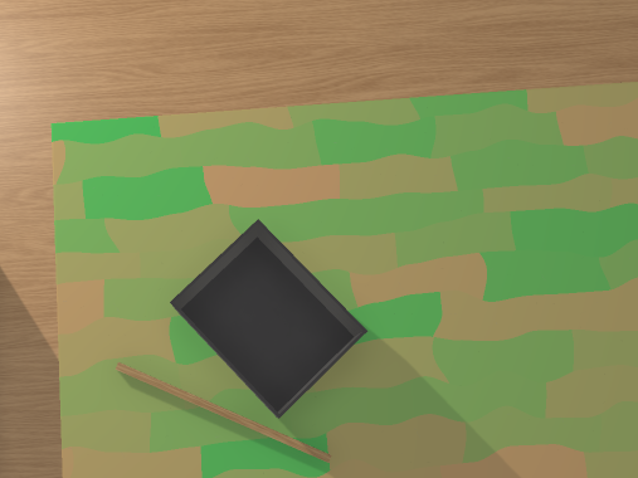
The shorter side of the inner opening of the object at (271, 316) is 0.118 m.
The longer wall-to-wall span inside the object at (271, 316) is 0.153 m.
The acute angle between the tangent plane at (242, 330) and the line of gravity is 90 deg.
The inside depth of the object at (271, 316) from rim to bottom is 0.083 m.
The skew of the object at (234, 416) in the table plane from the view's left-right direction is 22 deg.
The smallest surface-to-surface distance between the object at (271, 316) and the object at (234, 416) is 0.013 m.
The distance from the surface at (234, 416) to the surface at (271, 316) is 0.115 m.
